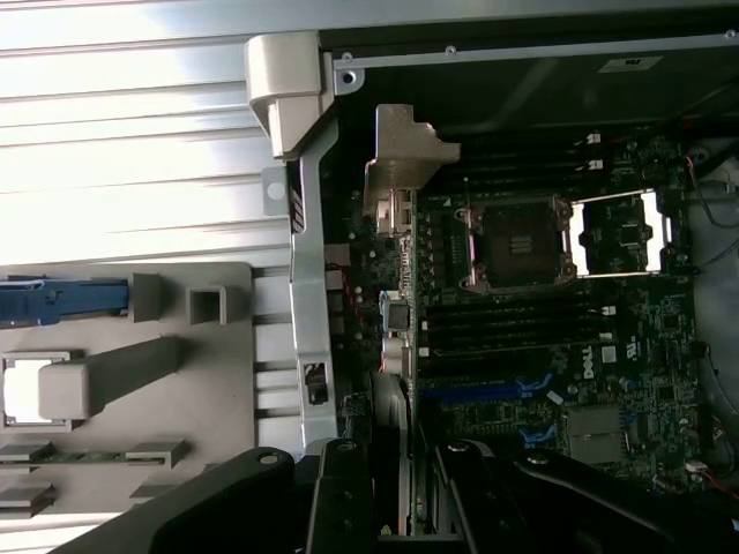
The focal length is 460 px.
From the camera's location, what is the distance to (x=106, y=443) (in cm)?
37.6

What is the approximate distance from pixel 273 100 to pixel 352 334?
194mm

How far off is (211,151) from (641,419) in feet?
1.376

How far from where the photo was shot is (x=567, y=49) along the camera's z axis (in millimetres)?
220

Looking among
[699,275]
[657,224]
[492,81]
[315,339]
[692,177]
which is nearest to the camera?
[315,339]

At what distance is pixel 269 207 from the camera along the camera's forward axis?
0.230 meters

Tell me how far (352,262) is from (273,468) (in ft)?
0.895

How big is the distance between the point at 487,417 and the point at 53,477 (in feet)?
1.194

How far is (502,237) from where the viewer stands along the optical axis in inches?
14.39

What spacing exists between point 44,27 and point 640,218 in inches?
20.12

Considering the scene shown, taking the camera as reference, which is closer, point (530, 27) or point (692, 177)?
point (530, 27)

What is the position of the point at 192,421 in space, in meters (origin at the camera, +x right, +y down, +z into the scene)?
(-0.147, 0.116, 0.378)

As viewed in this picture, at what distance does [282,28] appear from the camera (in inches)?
14.82

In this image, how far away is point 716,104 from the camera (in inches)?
12.52

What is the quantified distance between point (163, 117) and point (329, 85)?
22.7 centimetres

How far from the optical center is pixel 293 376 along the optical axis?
38.3cm

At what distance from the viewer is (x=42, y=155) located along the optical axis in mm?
381

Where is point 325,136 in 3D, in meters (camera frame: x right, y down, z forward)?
(-0.022, -0.074, 0.231)

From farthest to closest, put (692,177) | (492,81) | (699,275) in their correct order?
1. (699,275)
2. (692,177)
3. (492,81)

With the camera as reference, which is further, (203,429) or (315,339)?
(203,429)

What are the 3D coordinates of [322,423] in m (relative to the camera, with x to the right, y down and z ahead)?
(-0.022, 0.067, 0.216)

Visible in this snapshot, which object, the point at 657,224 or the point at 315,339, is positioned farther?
the point at 657,224

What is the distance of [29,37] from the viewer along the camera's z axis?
1.245 feet
